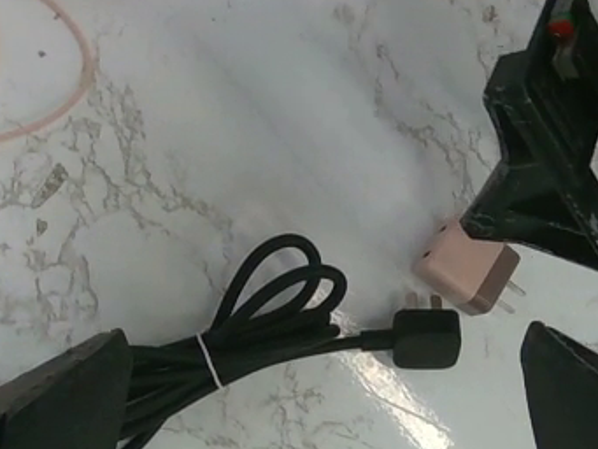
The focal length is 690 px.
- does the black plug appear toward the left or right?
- Right
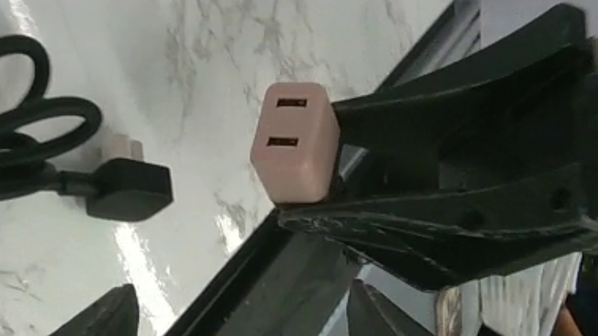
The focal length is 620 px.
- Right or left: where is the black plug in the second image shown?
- Left
